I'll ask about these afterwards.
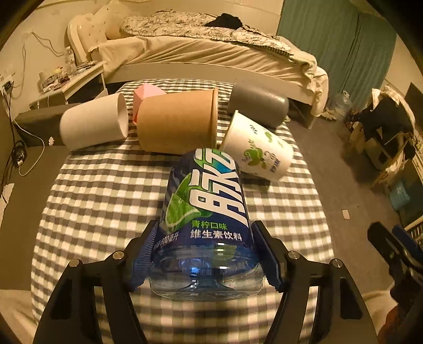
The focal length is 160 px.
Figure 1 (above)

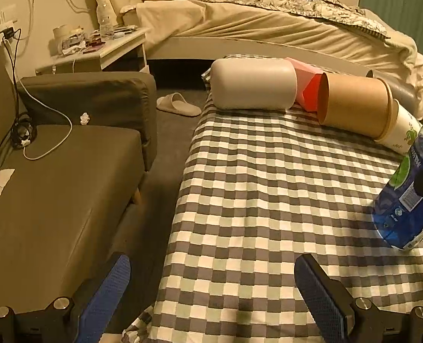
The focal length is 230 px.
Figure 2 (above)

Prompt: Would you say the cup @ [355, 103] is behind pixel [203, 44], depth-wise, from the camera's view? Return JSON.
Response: {"answer": false}

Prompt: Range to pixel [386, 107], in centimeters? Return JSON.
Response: {"answer_cm": 21.7}

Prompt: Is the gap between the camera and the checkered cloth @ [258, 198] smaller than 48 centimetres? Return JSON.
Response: {"answer": true}

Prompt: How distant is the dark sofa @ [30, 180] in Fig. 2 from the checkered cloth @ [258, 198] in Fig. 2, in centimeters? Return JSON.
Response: {"answer_cm": 59.1}

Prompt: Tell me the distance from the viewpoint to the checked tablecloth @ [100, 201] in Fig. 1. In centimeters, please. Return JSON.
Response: {"answer_cm": 16.1}

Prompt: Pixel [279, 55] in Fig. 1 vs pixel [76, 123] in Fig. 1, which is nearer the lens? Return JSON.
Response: {"answer": "pixel [76, 123] in Fig. 1"}

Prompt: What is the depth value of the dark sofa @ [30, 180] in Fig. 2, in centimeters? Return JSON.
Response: {"answer_cm": 48.1}

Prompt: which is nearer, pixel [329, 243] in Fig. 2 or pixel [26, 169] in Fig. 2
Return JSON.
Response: {"answer": "pixel [329, 243] in Fig. 2"}

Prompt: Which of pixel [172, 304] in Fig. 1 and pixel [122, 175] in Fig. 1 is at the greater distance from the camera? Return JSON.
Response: {"answer": "pixel [122, 175] in Fig. 1"}

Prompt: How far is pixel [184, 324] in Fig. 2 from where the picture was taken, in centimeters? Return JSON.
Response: {"answer_cm": 12.5}

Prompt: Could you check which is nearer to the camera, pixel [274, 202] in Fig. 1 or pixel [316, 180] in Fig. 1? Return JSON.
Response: {"answer": "pixel [274, 202] in Fig. 1"}

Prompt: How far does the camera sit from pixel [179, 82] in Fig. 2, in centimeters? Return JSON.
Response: {"answer_cm": 144.5}

